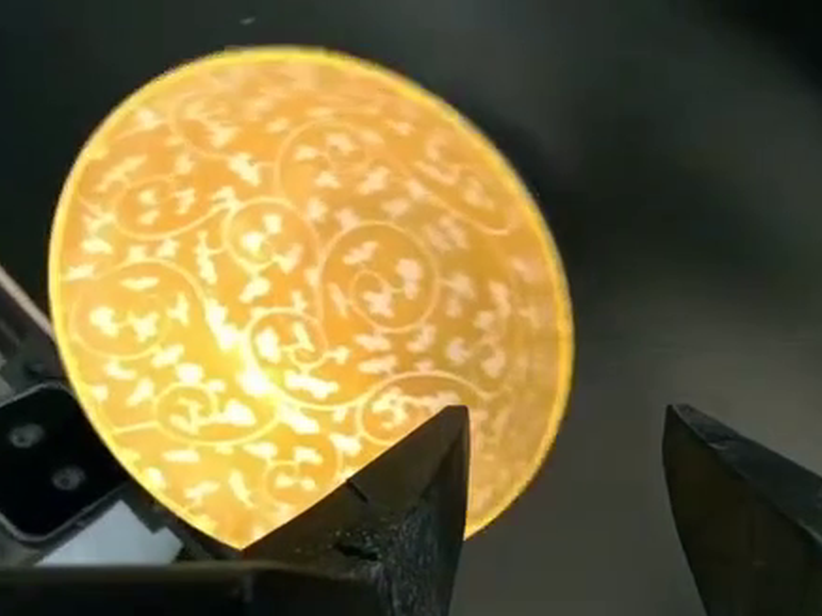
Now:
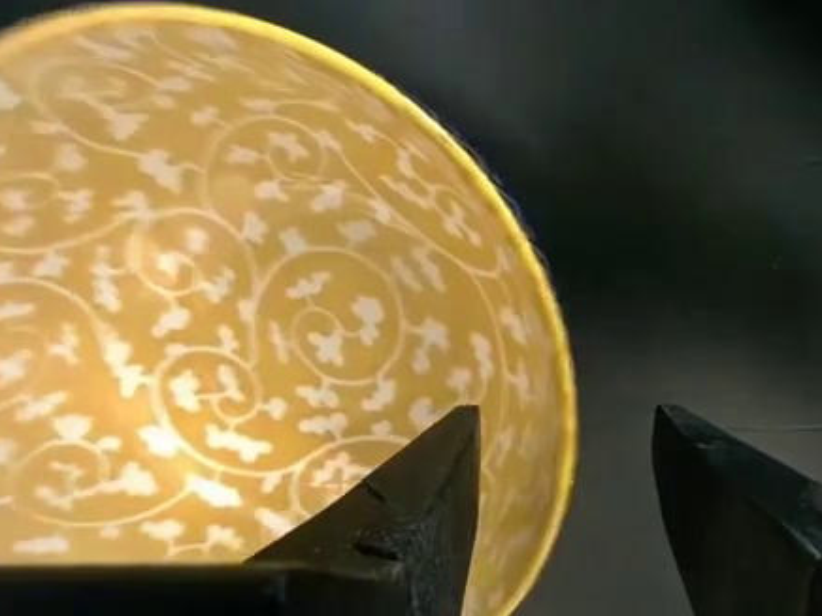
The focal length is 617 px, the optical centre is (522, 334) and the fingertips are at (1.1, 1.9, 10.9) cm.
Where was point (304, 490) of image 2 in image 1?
[367, 418]
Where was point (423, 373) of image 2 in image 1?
[455, 318]
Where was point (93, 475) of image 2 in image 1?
[208, 408]
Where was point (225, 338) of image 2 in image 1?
[296, 300]
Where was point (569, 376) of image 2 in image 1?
[566, 312]
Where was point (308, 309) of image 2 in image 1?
[361, 272]
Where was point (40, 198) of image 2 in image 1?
[163, 195]
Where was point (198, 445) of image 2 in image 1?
[281, 386]
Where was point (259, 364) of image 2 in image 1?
[324, 319]
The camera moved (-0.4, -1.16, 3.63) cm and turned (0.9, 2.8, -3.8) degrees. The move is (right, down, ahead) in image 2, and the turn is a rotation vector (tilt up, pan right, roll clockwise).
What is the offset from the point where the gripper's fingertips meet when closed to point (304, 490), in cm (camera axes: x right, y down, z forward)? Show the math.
In image 1: (367, 418)
Lens distortion: small
Corrected for the turn = (367, 418) rotated by (-0.9, -2.8, 3.8) degrees = (328, 417)
Parallax in y = 417 − 490 = -73 px
Pixels from centre = 417 − 334 = 83 px
Depth = (focal length × move down − pixels from centre × move ahead) / parallax = (617 × (-1.16) − 83 × 3.63) / (-73) = (-715.72 − 301.29) / (-73) = -1017.01 / (-73) = 13.9 cm
Right of the camera = (x − centre x) × depth / focal length = (304 − 522) × 13.9 / 617 = -4.9 cm
Down from the camera = (y − centre y) × depth / focal length = (490 − 334) × 13.9 / 617 = 3.5 cm
From the fingertips = (right, down, depth) − fingertips = (-4.9, 3.5, 13.9) − (1.1, 1.9, 10.9) = (-6.0, 1.6, 3.0) cm
Would the fingertips close on that exact spot? no
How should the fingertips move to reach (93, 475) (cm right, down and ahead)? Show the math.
In image 1: (208, 408)
Lens distortion: small
Corrected for the turn = (208, 408) rotated by (-0.9, -2.8, 3.8) degrees = (164, 397)
Parallax in y = 397 − 475 = -78 px
Pixels from centre = 397 − 334 = 63 px
Depth = (focal length × move down − pixels from centre × move ahead) / parallax = (617 × (-1.16) − 63 × 3.63) / (-78) = (-715.72 − 228.69) / (-78) = -944.41 / (-78) = 12.1 cm
Right of the camera = (x − centre x) × depth / focal length = (93 − 522) × 12.1 / 617 = -8.4 cm
Down from the camera = (y − centre y) × depth / focal length = (475 − 334) × 12.1 / 617 = 2.8 cm
From the fingertips = (right, down, depth) − fingertips = (-8.4, 2.8, 12.1) − (1.1, 1.9, 10.9) = (-9.5, 0.9, 1.2) cm
Would the fingertips close on that exact spot? no
